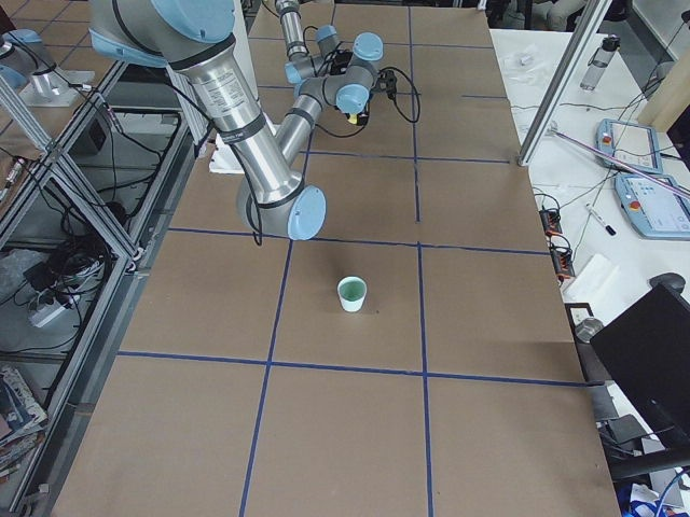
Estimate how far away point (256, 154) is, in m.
0.76
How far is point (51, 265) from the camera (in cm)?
200.1
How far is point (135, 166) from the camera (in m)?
2.46
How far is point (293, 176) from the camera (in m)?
0.81
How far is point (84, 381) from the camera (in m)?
1.81
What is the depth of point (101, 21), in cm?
62.8
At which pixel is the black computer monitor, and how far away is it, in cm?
(652, 338), 80.5 cm
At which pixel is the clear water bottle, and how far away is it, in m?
(597, 63), 1.824 m
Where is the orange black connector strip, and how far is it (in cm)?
(563, 259), 128.7 cm
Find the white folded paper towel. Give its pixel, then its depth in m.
(598, 273), 1.281 m
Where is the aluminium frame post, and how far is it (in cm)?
(590, 16), 101.7 cm
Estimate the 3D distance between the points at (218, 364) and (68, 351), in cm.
119.6
